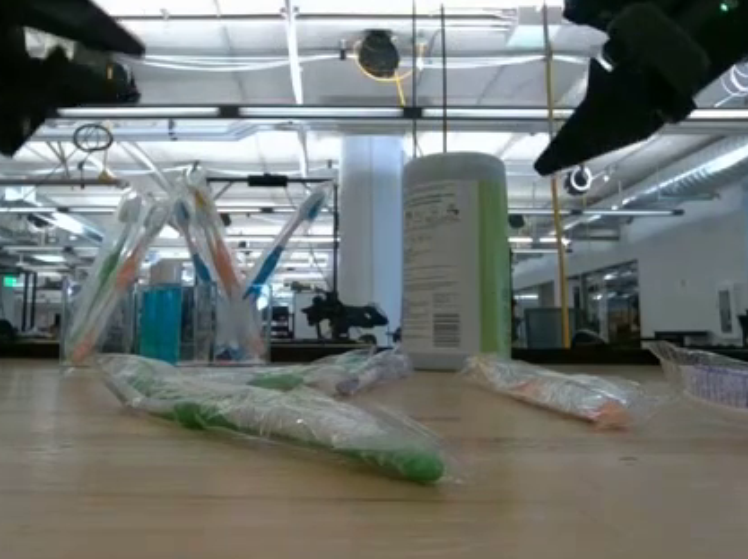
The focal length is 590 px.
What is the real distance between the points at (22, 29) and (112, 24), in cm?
7.6
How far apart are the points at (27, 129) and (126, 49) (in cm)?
12.7
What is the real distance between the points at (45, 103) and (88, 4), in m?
0.068
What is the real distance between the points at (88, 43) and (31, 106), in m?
0.064
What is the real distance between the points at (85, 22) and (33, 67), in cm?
6.9
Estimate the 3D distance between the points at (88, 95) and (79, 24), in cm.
4.8
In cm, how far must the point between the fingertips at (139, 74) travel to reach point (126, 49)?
2.2
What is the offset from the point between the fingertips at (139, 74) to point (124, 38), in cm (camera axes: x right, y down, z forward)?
-0.2, -1.4, -2.0
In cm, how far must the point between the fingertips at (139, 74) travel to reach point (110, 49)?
2.5
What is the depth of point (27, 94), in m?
0.363
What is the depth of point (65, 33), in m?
0.332
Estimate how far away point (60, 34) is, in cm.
33.2
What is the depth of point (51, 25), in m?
0.328
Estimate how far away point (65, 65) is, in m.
0.382
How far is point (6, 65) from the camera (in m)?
0.378
